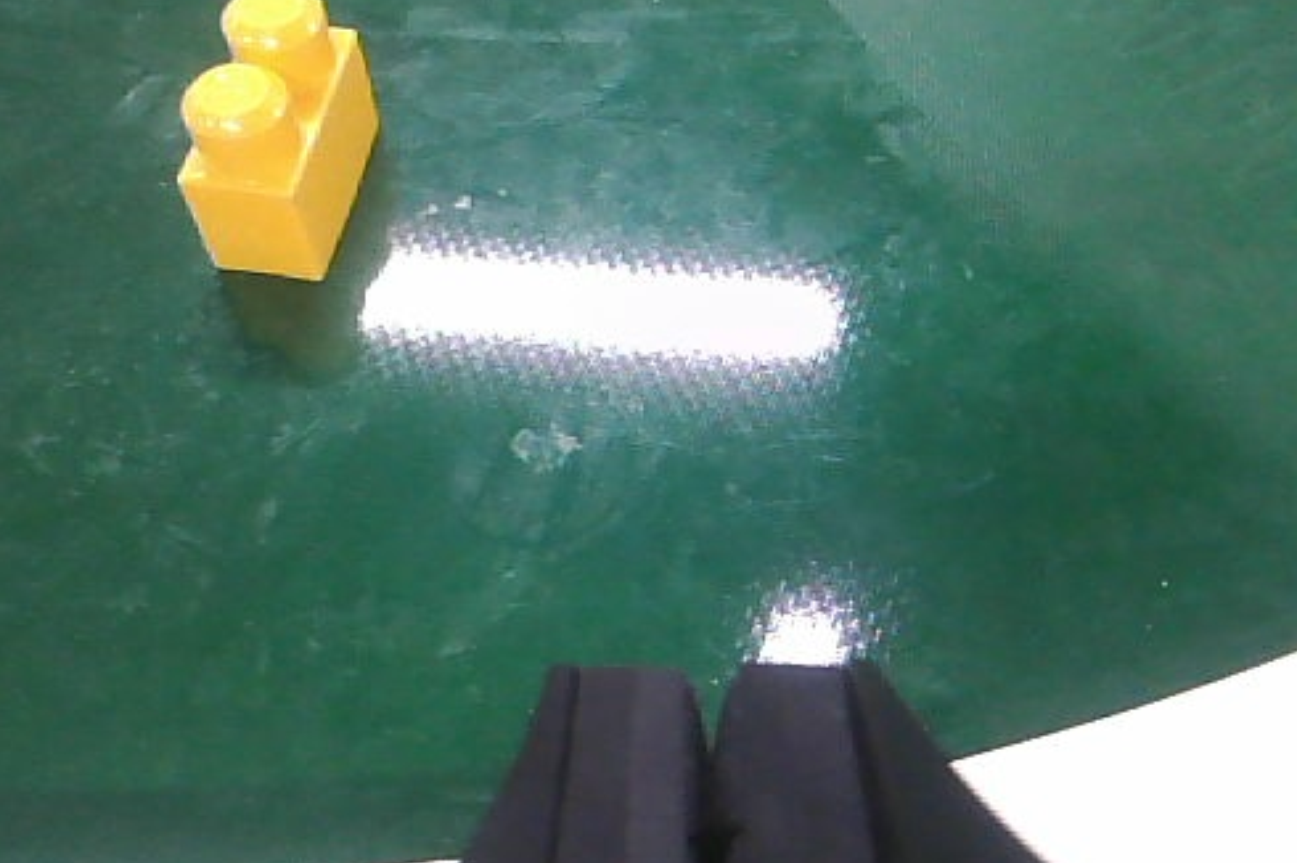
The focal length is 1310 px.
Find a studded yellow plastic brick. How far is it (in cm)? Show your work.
Pixel: (281, 123)
Edges: (226, 269), (320, 2)
Size in pixels = sqrt((320 - 226)^2 + (269 - 2)^2) = 283 px
Physical size: about 7.5 cm
Distance = focal length * physical size / size in pixels = 1310 * 7.5 / 283 = 34.7 cm
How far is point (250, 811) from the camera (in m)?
0.290
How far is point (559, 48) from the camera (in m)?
0.411
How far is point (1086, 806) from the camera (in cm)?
27.7
